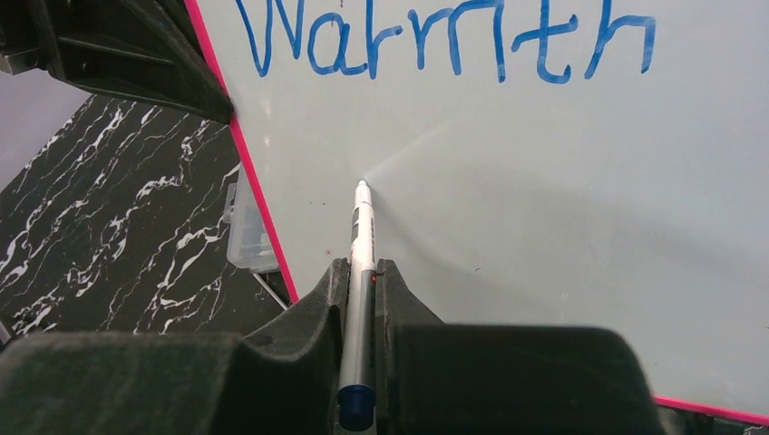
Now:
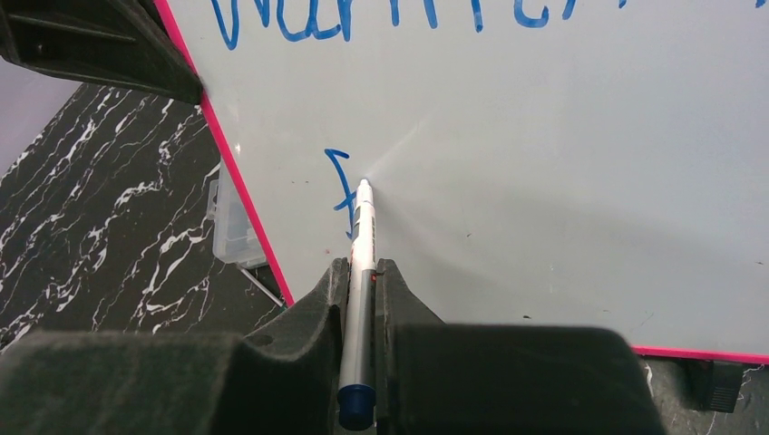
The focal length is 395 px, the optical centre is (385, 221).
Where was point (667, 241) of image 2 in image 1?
[675, 296]
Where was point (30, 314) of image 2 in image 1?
[51, 296]
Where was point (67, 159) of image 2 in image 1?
[94, 146]
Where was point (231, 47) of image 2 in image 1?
[262, 74]
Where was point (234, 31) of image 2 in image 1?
[266, 60]
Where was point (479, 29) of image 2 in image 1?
[501, 80]
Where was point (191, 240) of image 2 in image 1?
[207, 239]
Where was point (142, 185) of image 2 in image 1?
[164, 179]
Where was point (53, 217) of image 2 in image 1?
[77, 203]
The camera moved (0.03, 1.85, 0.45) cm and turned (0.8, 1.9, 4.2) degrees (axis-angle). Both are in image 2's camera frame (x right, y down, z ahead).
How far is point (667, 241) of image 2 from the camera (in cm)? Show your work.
Same point in image 1: (675, 296)
Lens distortion: small
Without the rotation = (675, 296) rotated by (-0.8, -1.9, -4.2) degrees = (661, 279)
Parallax in y = 279 - 241 = 38 px
Pixels from centre = 279 - 221 = 58 px
Depth = (focal length × move down - pixels from centre × move ahead) / parallax = (395 × 1.85 - 58 × 0.45) / 38 = (730.75 - 26.1) / 38 = 704.65 / 38 = 18.5 cm
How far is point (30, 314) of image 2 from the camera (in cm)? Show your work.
Same point in image 1: (51, 296)
Lens distortion: small
Without the rotation = (51, 296) rotated by (-0.8, -1.9, -4.2) degrees = (34, 330)
Parallax in y = 330 - 314 = 16 px
Pixels from centre = 330 - 221 = 109 px
Depth = (focal length × move down - pixels from centre × move ahead) / parallax = (395 × 1.85 - 109 × 0.45) / 16 = (730.75 - 49.05) / 16 = 681.7 / 16 = 42.6 cm
